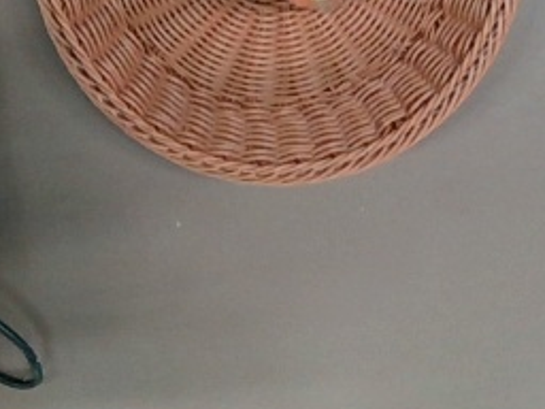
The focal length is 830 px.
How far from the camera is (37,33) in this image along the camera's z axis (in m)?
0.552

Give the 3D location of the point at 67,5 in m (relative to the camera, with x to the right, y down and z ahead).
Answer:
(-0.126, -0.123, 0.499)

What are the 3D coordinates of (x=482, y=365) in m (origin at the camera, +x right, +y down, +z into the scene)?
(0.162, 0.123, 0.652)

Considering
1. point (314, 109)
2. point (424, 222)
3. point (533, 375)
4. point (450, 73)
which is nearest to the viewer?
point (450, 73)

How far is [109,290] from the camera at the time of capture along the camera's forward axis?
633 mm

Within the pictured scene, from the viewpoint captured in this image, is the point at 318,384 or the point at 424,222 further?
the point at 318,384

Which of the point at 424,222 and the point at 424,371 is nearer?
the point at 424,222

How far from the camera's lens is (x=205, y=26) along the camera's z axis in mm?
535

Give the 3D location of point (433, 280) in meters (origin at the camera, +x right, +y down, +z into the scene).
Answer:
(0.119, 0.055, 0.622)

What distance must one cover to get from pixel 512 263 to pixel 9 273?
1.235 ft

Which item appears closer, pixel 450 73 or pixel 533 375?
pixel 450 73

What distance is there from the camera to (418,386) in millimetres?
661

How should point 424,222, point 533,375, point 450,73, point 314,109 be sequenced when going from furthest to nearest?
point 533,375, point 424,222, point 314,109, point 450,73

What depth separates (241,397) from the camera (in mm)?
669

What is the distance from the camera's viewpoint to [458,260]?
24.25 inches

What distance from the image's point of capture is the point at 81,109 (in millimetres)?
574

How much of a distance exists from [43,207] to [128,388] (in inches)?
6.52

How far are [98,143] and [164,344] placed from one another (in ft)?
0.556

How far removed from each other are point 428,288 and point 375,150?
0.493 feet

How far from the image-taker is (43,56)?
0.559 m

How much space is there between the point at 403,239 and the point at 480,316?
8.8cm

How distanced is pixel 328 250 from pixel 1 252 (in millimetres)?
246

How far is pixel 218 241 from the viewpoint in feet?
2.013
